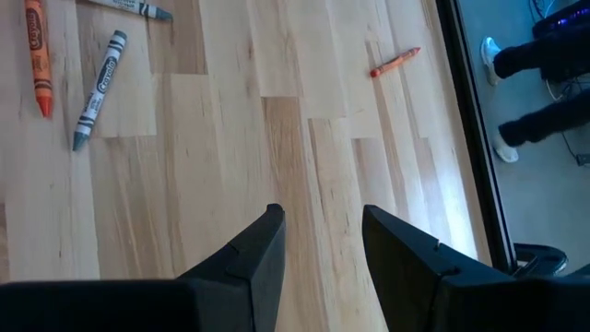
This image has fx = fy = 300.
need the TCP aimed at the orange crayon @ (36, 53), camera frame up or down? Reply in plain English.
I'd say up.
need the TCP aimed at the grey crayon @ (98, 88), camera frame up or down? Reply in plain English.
I'd say up.
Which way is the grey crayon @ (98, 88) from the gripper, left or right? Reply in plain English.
Pretty sure it's left.
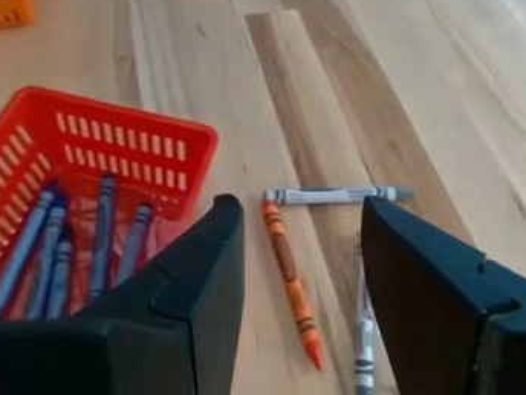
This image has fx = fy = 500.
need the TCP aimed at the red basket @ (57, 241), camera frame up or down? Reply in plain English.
I'd say down.
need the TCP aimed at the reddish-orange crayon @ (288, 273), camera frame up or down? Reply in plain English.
I'd say down.
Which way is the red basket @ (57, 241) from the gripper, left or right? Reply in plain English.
Pretty sure it's left.
